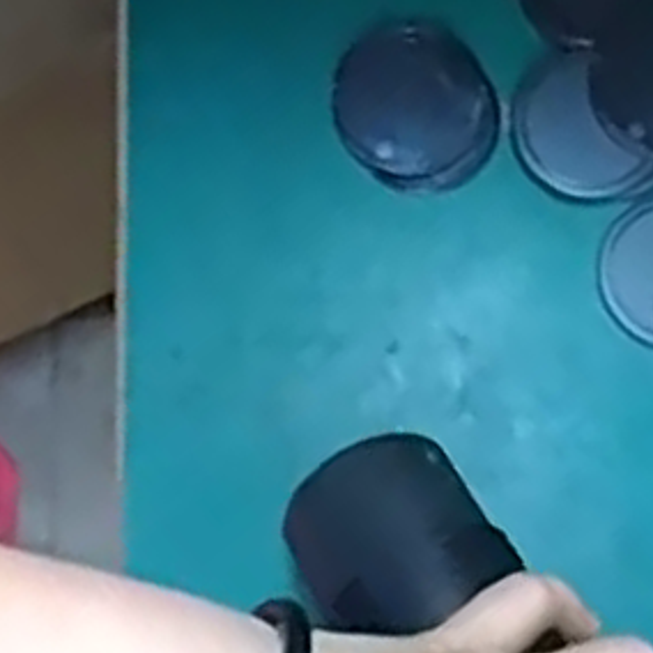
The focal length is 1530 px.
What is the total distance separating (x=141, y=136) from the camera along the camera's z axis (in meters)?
0.523

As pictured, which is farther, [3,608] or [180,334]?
[180,334]

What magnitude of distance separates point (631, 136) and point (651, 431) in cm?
9.9

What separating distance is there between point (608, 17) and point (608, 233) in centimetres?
7.5

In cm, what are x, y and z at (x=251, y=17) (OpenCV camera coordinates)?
(-2.6, -10.6, 52.6)

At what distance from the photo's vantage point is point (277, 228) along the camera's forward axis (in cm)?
51.6

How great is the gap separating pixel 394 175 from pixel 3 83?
1.425 ft

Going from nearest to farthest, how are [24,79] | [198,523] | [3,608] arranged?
[3,608]
[198,523]
[24,79]

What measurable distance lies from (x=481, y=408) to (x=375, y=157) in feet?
0.302

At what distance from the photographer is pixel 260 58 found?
524mm

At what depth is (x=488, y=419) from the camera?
0.503 metres

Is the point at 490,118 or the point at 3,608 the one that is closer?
the point at 3,608

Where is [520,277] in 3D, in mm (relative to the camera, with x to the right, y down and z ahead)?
(65, -17, 509)

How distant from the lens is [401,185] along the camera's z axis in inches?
20.34

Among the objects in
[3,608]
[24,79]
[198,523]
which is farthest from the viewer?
[24,79]

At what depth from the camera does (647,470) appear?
50.2 centimetres

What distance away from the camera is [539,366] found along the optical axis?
19.90 inches

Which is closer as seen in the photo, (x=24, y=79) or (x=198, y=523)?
(x=198, y=523)

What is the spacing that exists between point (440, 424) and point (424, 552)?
0.287ft

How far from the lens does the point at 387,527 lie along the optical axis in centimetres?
42.7

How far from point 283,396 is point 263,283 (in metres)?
0.039

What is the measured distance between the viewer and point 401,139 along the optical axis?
20.37 inches

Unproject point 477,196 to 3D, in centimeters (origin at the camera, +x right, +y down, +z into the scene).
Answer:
(5.1, -4.4, 51.3)
